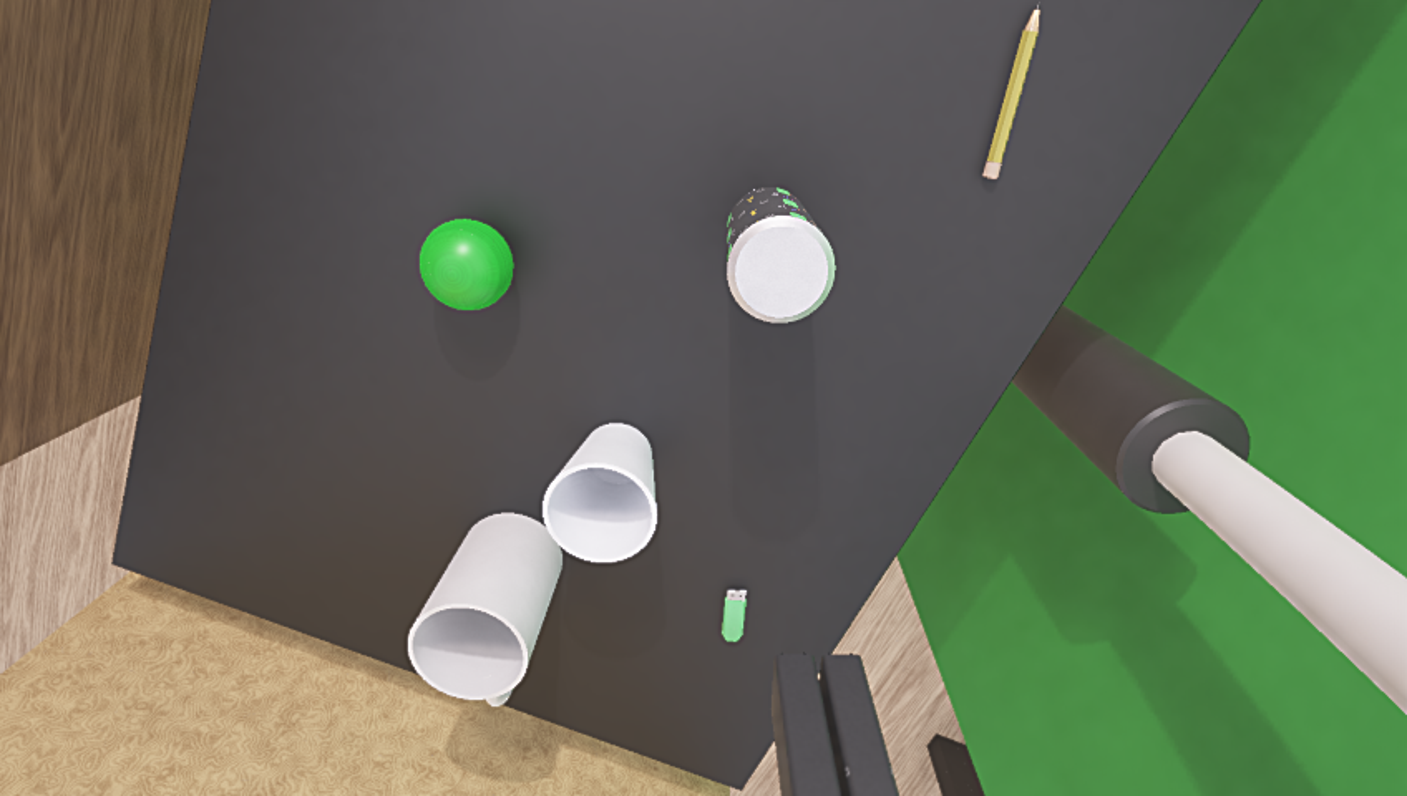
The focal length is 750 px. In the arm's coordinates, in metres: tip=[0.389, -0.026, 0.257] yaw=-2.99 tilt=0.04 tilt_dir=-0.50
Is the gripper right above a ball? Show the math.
Ball: pixel (467, 264)
Where the gripper would land: (756, 293)
Error right in the image ≈ -0.170 m
Error up in the image ≈ -0.004 m
Image right, in the arm's axes = (cos(yaw), sin(yaw)) = (cos(-2.99), sin(-2.99)) = (-0.989, -0.151)
Image up, in the arm's axes = (-sin(yaw), cos(yaw)) = (0.151, -0.989)
Move = error right · image right + error up · image up = -0.170 · (-0.989, -0.151) + (-0.004) · (0.151, -0.989) = (0.168, 0.030) m
Goal = tip + move = (0.389, -0.026) + (0.168, 0.030) = (0.557, 0.004) m
Length of the move = √(0.168² + 0.030²) = 0.171 m
Lined up (within 0.02 m)? 0.171 ≥ 0.02, so no
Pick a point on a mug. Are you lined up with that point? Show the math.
Mug: pixel (500, 584)
Where the gripper would land: (756, 293)
Error right in the image ≈ -0.161 m
Error up in the image ≈ -0.213 m
Image right, in the arm's axes = (cos(yaw), sin(yaw)) = (cos(-2.99), sin(-2.99)) = (-0.989, -0.151)
Image up, in the arm's axes = (-sin(yaw), cos(yaw)) = (0.151, -0.989)
Move = error right · image right + error up · image up = -0.161 · (-0.989, -0.151) + (-0.213) · (0.151, -0.989) = (0.127, 0.235) m
Goal = tip + move = (0.389, -0.026) + (0.127, 0.235) = (0.516, 0.209) m
Length of the move = √(0.127² + 0.235²) = 0.267 m
Lined up (within 0.02 m)? 0.267 ≥ 0.02, so no
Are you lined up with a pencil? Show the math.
Pencil: pixel (1012, 97)
Where the gripper would land: (756, 293)
Error right in the image ≈ 0.154 m
Error up in the image ≈ 0.091 m
Image right, in the arm's axes = (cos(yaw), sin(yaw)) = (cos(-2.99), sin(-2.99)) = (-0.989, -0.151)
Image up, in the arm's axes = (-sin(yaw), cos(yaw)) = (0.151, -0.989)
Move = error right · image right + error up · image up = 0.154 · (-0.989, -0.151) + 0.091 · (0.151, -0.989) = (-0.139, -0.113) m
Goal = tip + move = (0.389, -0.026) + (-0.139, -0.113) = (0.250, -0.139) m
Length of the move = √((-0.139)² + (-0.113)²) = 0.179 m
Lined up (within 0.02 m)? 0.179 ≥ 0.02, so no
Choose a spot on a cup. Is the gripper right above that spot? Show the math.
Cup: pixel (604, 498)
Where the gripper would land: (756, 293)
Error right in the image ≈ -0.099 m
Error up in the image ≈ -0.180 m
Image right, in the arm's axes = (cos(yaw), sin(yaw)) = (cos(-2.99), sin(-2.99)) = (-0.989, -0.151)
Image up, in the arm's axes = (-sin(yaw), cos(yaw)) = (0.151, -0.989)
Move = error right · image right + error up · image up = -0.099 · (-0.989, -0.151) + (-0.180) · (0.151, -0.989) = (0.071, 0.193) m
Goal = tip + move = (0.389, -0.026) + (0.071, 0.193) = (0.460, 0.167) m
Length of the move = √(0.071² + 0.193²) = 0.206 m
Lined up (within 0.02 m)? 0.206 ≥ 0.02, so no
